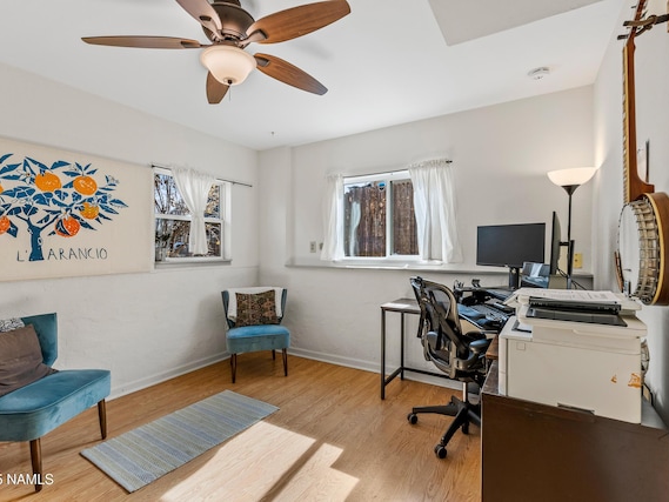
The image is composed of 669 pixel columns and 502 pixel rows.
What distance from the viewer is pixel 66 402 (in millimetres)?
1866

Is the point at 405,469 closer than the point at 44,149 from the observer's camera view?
Yes

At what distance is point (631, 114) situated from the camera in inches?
46.0

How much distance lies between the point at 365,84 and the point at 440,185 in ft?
3.75

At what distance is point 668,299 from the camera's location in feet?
3.19

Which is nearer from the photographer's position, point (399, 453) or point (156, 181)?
point (399, 453)

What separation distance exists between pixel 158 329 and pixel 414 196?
9.06 feet

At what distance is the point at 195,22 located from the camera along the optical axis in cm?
183

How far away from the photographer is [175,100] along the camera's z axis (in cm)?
278

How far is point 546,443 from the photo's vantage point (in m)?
1.09

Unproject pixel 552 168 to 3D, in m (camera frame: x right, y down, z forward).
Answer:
(1.74, -0.66, 2.65)

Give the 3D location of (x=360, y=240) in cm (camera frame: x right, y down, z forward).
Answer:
(29, -12, 372)

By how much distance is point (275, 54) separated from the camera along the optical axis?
2127 mm

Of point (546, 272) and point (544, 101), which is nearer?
point (546, 272)

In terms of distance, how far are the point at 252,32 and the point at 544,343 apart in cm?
174

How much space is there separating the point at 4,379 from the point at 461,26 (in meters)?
3.19

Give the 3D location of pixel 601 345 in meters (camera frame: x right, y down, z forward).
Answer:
(0.81, 0.29, 1.01)

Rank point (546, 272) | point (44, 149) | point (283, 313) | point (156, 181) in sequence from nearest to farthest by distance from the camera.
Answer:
1. point (546, 272)
2. point (44, 149)
3. point (156, 181)
4. point (283, 313)

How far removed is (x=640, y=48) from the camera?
1365 millimetres

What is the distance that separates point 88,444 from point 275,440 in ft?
3.90

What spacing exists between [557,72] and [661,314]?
6.27 feet

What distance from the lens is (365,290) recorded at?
3.46 meters

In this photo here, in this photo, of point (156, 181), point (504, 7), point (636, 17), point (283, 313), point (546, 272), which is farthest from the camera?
point (283, 313)
